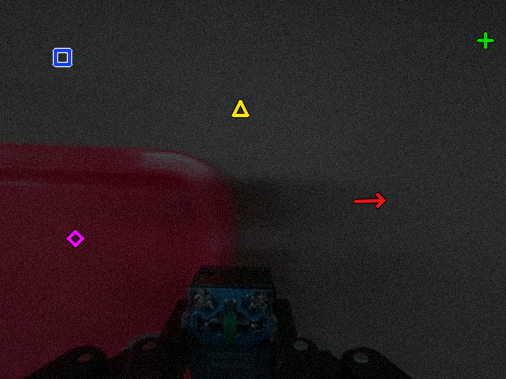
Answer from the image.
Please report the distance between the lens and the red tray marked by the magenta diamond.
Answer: Approximately 22.2 centimeters.
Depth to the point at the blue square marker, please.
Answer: Approximately 21.4 centimeters.
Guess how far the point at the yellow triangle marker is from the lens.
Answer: Approximately 21.7 centimeters.
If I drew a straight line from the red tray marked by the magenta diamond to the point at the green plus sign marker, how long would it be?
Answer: Approximately 29.4 centimeters.
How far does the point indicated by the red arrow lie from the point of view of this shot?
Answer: Approximately 22.2 centimeters.
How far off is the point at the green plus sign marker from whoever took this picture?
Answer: Approximately 21.4 centimeters.
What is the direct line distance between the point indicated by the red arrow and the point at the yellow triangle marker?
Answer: Approximately 11.1 centimeters.
